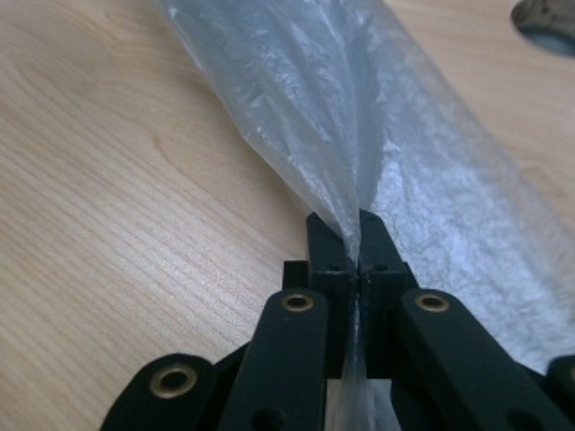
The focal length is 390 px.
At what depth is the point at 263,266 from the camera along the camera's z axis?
0.123 metres

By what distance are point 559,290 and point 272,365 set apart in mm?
92

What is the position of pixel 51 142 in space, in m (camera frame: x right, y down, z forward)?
(-0.090, -0.028, 0.153)

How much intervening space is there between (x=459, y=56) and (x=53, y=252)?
0.176m

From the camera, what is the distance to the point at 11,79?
17.2cm

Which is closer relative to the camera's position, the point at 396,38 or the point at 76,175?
the point at 76,175

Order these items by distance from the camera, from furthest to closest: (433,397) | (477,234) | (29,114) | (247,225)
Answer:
(29,114), (247,225), (477,234), (433,397)

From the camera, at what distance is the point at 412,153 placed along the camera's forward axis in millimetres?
126

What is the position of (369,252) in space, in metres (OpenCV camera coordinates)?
(0.018, 0.008, 0.085)

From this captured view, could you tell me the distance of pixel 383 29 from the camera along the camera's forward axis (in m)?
0.166

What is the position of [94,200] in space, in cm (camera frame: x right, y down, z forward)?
(-6.7, -0.5, 13.9)

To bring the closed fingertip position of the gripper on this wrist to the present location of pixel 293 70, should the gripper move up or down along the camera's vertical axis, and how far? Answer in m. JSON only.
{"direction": "up", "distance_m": 0.058}

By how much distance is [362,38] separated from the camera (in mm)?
163

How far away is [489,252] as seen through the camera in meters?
0.098

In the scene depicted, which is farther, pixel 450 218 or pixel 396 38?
pixel 396 38

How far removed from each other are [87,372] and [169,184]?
64 mm

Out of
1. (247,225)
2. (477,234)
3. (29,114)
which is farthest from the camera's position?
(29,114)

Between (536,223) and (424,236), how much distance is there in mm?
44

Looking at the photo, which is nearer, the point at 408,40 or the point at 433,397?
the point at 433,397

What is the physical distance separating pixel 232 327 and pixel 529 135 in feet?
0.421

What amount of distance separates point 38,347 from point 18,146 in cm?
8.1

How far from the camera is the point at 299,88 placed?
0.134 metres

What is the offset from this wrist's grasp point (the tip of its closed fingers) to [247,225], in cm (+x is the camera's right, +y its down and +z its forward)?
(-2.8, -0.3, 1.9)

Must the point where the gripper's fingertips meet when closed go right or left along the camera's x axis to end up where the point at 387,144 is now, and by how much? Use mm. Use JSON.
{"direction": "right", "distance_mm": 19}

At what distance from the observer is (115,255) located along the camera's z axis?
127mm

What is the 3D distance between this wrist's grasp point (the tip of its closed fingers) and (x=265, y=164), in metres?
0.045

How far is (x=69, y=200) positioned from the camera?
13.9 cm
